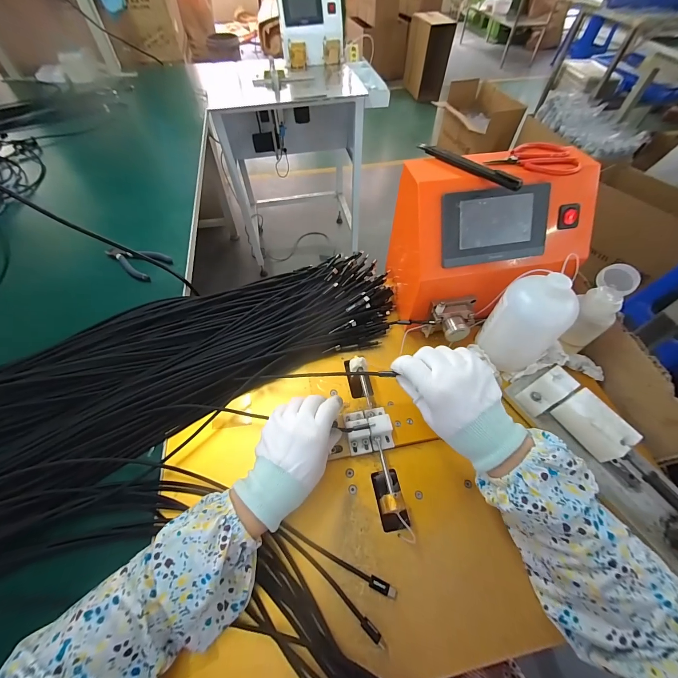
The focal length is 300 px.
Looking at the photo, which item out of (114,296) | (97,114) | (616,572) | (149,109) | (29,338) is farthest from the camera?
(149,109)

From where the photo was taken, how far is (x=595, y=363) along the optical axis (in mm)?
439

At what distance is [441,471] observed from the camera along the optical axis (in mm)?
357

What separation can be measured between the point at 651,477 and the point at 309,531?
14.34 inches

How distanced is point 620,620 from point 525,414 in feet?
0.638

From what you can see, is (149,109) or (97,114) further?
(149,109)

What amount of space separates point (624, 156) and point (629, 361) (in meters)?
1.648

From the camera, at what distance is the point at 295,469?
0.955 ft

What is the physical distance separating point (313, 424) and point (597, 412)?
1.051ft

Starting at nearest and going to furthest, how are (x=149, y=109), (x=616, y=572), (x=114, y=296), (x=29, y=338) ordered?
(x=616, y=572) → (x=29, y=338) → (x=114, y=296) → (x=149, y=109)

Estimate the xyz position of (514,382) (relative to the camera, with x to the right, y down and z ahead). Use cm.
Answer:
(24.1, 5.9, 41.3)

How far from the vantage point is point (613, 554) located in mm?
239

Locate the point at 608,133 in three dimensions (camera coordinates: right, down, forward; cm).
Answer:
(124.1, -94.7, 138.6)

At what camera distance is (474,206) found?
1.169ft

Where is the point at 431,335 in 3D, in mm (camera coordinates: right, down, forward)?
(141, -5, 458)

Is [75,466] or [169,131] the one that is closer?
[75,466]

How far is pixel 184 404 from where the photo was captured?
379 millimetres

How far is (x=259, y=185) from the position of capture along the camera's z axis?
2.042m

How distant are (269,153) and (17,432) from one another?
50.43 inches

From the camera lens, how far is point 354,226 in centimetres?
146.4

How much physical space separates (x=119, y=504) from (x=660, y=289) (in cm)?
176.0

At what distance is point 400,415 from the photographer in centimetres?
38.6

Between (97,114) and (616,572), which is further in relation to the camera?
(97,114)
